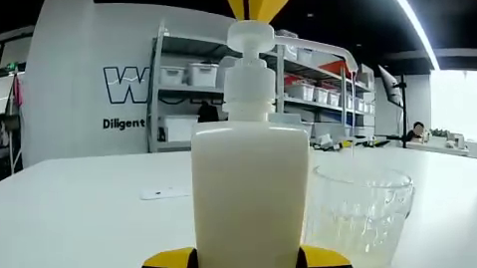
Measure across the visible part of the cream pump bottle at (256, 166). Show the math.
Physical size ≈ 5.3 cm
Opposite edges: (192, 166), (308, 166)
Size in pixels = 308 - 192 = 116 px
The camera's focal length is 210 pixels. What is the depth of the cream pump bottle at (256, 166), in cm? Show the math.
Distance = focal length × physical size / size in pixels = 210 × 5.3 / 116 = 9.6 cm
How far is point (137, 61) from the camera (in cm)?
211.6
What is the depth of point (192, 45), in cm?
207.9
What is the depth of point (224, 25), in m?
2.601
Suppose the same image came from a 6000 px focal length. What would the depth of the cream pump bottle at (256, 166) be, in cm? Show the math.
Distance = focal length × physical size / size in pixels = 6000 × 5.3 / 116 = 274.1 cm
